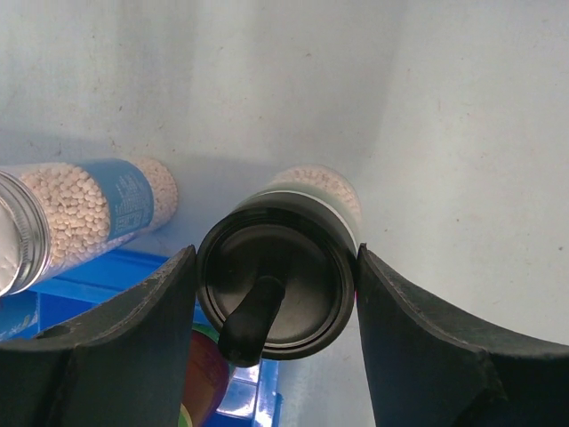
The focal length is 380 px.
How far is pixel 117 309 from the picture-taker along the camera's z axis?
86mm

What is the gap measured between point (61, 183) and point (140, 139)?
0.11m

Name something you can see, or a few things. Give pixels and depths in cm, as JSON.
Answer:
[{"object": "knob-capped bottle", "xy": [293, 258], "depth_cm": 13.6}]

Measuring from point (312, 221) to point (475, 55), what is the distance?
192mm

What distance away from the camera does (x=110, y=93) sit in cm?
29.1

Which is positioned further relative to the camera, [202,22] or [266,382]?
[202,22]

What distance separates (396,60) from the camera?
25.5 centimetres

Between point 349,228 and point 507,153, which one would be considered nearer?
point 349,228

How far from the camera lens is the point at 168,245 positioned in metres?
0.31

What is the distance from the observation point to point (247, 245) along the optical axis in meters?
0.14

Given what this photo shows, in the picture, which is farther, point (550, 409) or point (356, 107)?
point (356, 107)

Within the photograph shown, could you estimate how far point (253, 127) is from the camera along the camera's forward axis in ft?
0.92

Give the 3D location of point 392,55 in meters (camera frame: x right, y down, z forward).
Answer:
(0.072, -0.105, 0.255)

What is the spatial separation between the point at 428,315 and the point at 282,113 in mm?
214

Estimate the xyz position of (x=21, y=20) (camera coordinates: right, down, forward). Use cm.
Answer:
(-20.3, -14.9, 29.1)

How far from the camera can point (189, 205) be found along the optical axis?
298 mm

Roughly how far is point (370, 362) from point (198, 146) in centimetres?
21.9

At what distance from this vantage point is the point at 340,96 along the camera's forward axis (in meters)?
0.27
